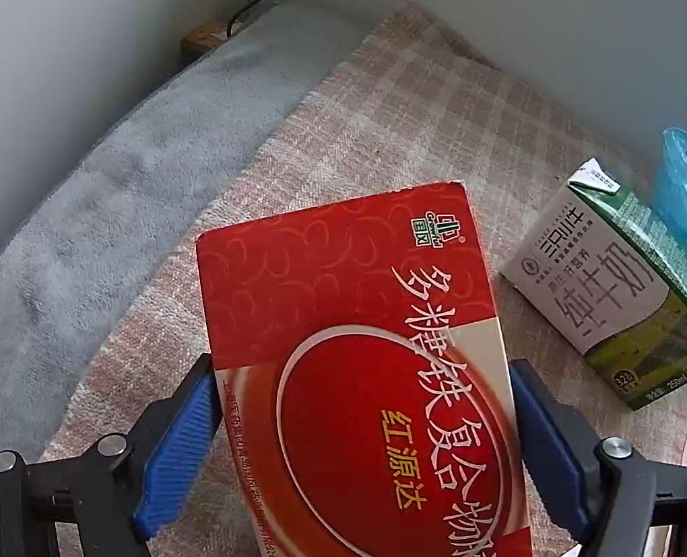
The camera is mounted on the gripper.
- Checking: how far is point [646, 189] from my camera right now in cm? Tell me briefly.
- About 26.2cm.
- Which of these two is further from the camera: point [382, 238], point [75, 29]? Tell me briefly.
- The farther one is point [75, 29].
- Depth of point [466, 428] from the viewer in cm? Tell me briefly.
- 8.9cm from the camera.
